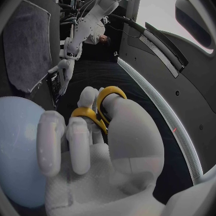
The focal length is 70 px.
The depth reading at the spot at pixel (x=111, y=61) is 2.69 m.
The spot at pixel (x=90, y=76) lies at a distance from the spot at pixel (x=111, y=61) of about 1.65 m.
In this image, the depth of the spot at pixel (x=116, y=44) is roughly 2.38 m.
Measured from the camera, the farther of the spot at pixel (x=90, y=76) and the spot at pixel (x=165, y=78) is the spot at pixel (x=90, y=76).
